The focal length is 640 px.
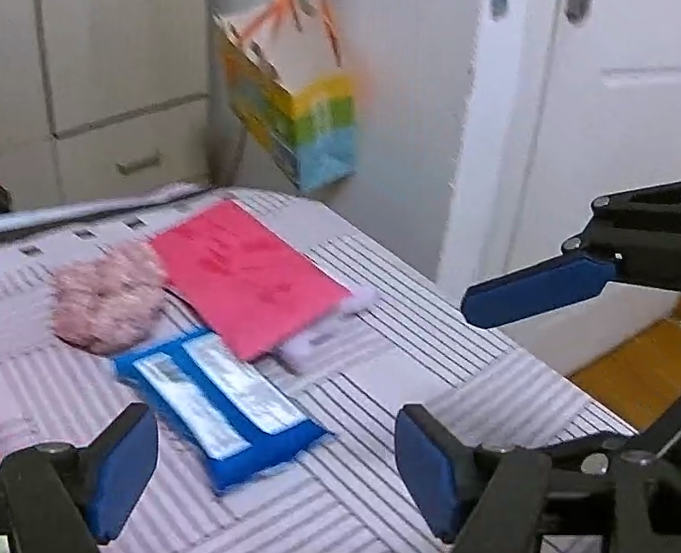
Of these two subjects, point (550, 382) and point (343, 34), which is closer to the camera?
point (550, 382)

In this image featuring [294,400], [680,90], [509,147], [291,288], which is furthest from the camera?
[680,90]

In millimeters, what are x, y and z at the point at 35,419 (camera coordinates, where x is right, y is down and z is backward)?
(-193, 93, -370)

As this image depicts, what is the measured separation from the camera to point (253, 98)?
0.970 m

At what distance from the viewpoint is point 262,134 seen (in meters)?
1.016

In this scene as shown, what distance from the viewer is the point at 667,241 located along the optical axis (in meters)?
0.201

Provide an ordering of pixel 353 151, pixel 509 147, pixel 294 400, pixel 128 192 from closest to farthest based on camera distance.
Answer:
pixel 294 400
pixel 509 147
pixel 353 151
pixel 128 192

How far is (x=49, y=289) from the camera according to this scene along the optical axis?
1.567 ft

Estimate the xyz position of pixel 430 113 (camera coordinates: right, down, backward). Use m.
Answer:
(0.125, -0.219, -0.843)

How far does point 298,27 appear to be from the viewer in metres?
0.892

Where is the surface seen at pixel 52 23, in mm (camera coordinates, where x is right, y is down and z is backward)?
(-493, -445, -974)

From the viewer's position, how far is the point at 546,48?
81.1cm

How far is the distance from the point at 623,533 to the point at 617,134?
107.3cm

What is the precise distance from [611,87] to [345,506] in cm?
85.0

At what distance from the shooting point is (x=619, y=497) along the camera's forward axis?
8.8 cm

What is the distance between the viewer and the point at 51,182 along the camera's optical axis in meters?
1.125

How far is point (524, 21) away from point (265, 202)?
1.400 feet

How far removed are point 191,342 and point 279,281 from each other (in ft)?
0.255

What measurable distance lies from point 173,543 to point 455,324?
280 millimetres

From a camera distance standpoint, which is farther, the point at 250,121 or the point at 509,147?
the point at 250,121

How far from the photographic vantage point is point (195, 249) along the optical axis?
0.500 metres

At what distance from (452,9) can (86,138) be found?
741 millimetres

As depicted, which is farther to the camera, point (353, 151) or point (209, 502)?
point (353, 151)
